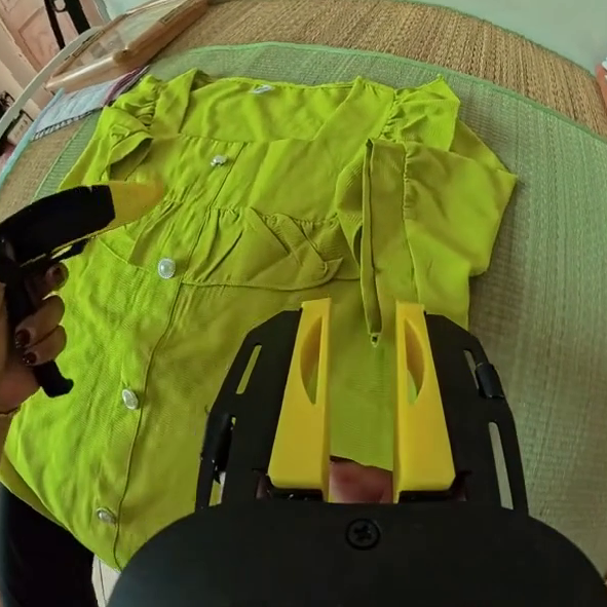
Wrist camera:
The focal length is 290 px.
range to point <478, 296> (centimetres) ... 21.6
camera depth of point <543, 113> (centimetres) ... 25.5
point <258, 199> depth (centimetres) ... 26.4
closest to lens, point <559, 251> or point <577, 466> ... point <577, 466>
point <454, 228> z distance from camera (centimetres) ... 22.1
